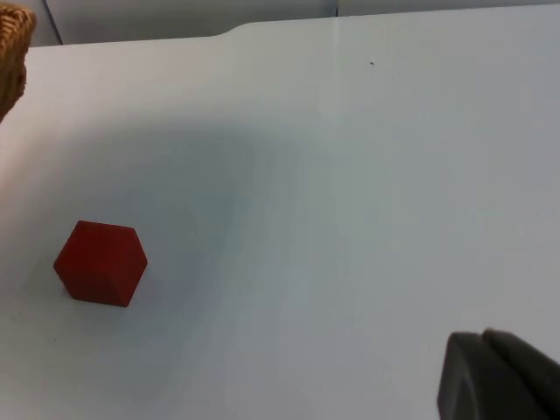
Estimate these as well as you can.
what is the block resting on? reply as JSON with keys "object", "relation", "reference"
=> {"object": "red cube", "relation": "on", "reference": "white table"}
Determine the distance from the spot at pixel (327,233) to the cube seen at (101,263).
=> 0.20 meters.
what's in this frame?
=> A red cube on a pale, mostly empty tabletop, with part of a brown woven-looking object at the upper left and a dark gripper part at the lower right.
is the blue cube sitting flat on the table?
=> The cube is red, not blue.
